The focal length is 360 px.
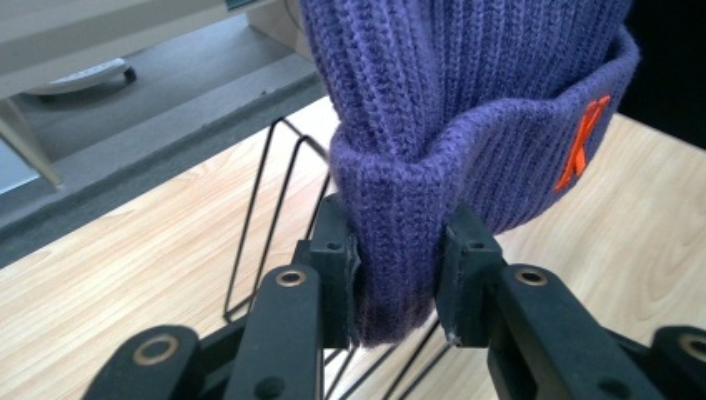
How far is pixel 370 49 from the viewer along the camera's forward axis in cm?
6.5

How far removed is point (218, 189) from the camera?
1.417 feet

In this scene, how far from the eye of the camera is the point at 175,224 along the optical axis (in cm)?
40.0

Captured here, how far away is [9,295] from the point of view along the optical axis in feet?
1.138

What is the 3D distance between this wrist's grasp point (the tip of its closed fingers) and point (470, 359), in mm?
249

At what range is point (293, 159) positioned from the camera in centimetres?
44.7

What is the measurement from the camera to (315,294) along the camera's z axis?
6.4 centimetres

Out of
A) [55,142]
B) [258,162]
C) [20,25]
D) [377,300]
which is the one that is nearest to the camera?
[377,300]

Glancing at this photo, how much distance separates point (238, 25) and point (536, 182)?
7.159ft

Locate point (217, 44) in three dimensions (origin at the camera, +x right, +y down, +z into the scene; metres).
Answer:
(-0.692, -0.793, 1.827)

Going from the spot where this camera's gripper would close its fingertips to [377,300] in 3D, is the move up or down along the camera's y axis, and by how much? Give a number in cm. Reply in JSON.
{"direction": "down", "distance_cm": 1.7}

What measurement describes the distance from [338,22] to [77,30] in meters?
1.349

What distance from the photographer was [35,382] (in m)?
0.298

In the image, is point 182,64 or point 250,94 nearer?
point 250,94

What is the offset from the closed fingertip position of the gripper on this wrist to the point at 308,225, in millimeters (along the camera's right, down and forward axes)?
(-58, 20, 282)

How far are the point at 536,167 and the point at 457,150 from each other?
0.136 feet

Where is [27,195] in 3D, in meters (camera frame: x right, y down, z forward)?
(-1.055, -0.014, 1.160)

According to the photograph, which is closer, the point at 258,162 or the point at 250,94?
the point at 258,162

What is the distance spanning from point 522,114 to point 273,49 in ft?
6.280

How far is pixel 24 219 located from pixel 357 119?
1.499 metres

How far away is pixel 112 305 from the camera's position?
0.340 meters

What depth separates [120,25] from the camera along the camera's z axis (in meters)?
1.114

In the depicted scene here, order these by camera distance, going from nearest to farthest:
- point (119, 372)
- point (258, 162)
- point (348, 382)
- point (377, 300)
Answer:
point (119, 372) < point (377, 300) < point (348, 382) < point (258, 162)

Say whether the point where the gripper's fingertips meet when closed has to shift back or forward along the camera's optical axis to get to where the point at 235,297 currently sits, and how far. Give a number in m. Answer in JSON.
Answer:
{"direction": "forward", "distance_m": 0.231}

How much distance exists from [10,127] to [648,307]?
151.2cm

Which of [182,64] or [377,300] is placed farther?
[182,64]

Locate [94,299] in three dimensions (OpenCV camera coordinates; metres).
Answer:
(-0.249, 0.095, 0.344)
